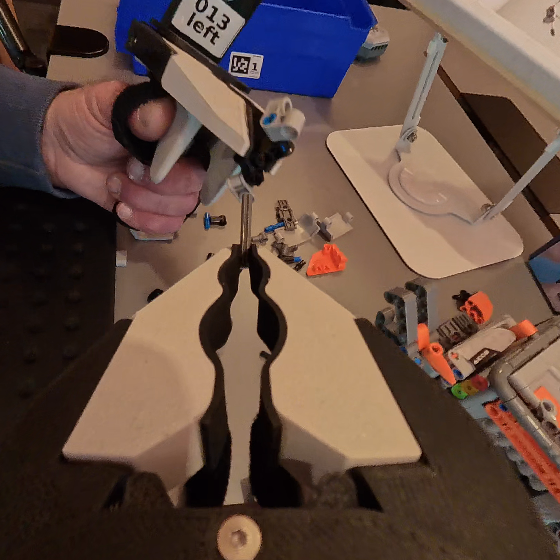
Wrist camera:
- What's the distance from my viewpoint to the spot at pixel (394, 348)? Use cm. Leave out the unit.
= 8.9
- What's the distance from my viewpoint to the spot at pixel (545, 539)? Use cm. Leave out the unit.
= 5.7
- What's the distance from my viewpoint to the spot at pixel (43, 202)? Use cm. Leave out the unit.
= 29.3
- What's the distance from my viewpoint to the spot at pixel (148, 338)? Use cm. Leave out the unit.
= 8.5
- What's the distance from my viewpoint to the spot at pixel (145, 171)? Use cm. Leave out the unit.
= 21.9
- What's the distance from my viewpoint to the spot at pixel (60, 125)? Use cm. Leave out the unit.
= 23.2
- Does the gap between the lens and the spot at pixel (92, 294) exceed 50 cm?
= no
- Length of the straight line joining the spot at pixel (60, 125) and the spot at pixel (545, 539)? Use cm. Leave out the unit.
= 29.1
